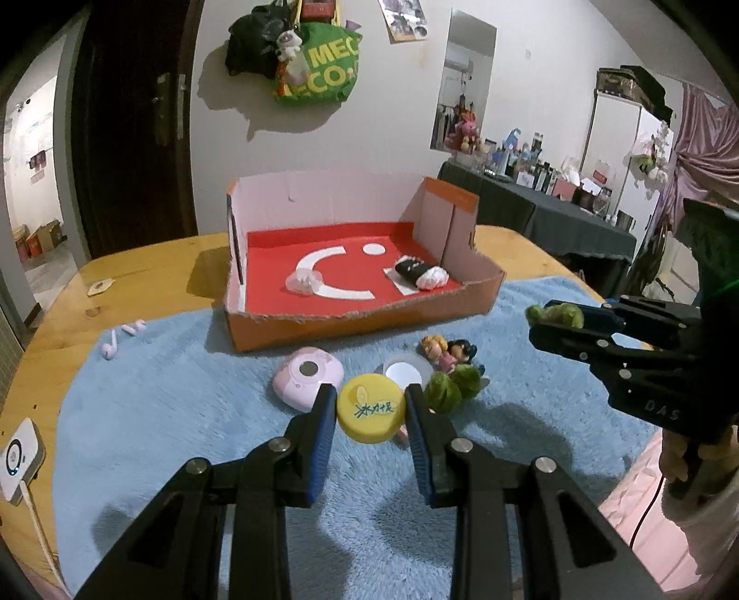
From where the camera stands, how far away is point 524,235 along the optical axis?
0.880m

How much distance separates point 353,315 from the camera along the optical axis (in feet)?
0.716

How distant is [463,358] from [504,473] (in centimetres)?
17.7

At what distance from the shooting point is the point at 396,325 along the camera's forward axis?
10.35 inches

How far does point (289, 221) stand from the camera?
36.6cm

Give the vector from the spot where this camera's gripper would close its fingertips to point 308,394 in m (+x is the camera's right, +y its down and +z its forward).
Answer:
(-0.042, 0.015, 0.053)

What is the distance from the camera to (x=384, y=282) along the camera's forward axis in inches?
13.11

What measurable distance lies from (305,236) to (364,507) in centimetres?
34.5

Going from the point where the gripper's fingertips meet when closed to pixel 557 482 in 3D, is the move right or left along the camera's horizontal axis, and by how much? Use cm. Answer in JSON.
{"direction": "right", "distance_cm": 4.9}

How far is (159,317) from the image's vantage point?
0.831 feet

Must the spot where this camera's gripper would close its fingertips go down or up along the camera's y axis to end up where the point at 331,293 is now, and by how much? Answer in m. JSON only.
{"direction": "up", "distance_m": 0.063}

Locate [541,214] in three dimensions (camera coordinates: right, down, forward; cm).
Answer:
(61.0, -37.6, 83.0)

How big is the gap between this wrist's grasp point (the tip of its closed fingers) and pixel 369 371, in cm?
10.0

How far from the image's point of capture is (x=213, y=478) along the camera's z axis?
0.062m

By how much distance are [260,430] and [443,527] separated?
0.452 ft

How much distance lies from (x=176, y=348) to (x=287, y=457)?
0.696 feet

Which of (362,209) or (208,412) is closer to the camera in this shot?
(208,412)

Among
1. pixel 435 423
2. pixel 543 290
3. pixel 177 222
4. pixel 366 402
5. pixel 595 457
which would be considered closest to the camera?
pixel 435 423

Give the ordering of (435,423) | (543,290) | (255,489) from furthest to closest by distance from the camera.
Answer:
1. (543,290)
2. (435,423)
3. (255,489)

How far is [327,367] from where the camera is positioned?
0.658 ft

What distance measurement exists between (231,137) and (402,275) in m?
1.112

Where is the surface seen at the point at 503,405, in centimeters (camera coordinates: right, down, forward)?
(11.3, 7.3, 21.5)

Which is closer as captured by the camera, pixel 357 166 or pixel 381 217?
pixel 381 217

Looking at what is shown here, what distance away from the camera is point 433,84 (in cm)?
96.9

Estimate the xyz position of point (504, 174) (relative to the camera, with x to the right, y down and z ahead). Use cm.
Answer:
(64.4, -70.0, 112.6)

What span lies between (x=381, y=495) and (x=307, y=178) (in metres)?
0.362

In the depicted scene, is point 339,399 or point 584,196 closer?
point 339,399
